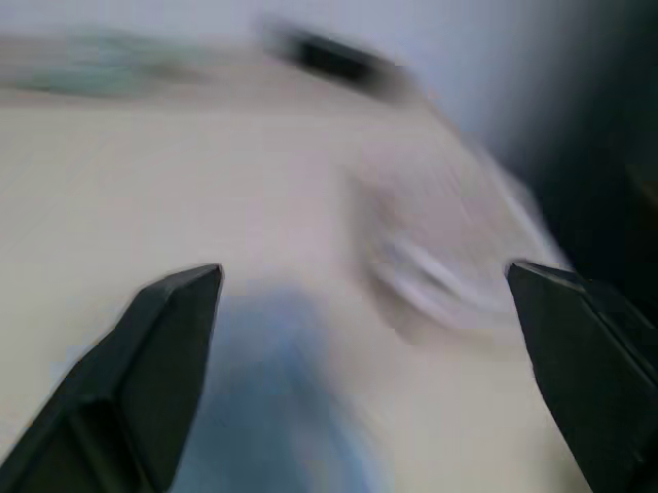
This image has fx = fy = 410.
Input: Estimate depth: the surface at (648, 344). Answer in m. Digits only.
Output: 0.062
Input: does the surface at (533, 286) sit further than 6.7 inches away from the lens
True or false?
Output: False.
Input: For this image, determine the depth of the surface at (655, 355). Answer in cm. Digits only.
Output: 6.0
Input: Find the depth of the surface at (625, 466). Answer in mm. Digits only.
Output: 63
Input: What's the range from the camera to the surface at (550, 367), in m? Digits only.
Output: 0.083
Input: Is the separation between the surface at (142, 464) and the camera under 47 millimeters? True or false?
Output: False.
